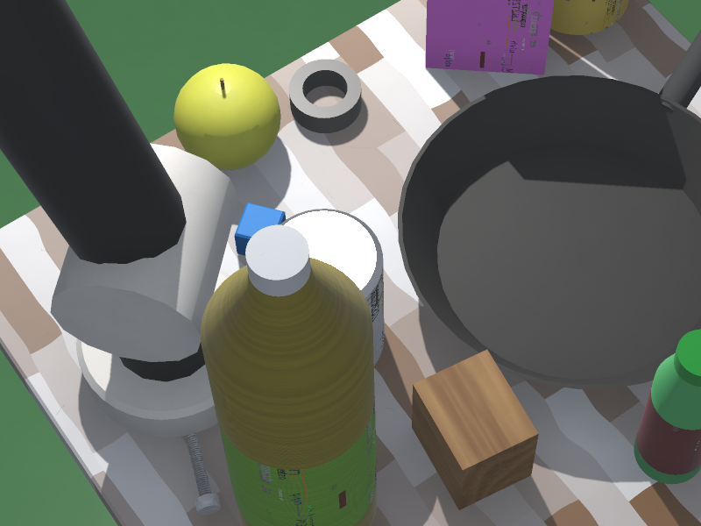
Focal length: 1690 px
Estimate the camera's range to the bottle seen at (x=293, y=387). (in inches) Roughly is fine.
33 inches.
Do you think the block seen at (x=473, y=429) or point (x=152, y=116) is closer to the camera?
The block seen at (x=473, y=429).
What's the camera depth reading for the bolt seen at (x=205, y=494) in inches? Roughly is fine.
41 inches.
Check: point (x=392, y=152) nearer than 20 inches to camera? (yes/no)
No.
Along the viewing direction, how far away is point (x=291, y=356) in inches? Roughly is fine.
32 inches.
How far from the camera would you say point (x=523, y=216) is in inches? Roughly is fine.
46 inches.
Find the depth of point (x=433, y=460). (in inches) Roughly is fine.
42 inches.
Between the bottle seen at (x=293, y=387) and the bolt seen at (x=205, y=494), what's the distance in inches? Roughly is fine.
10 inches.
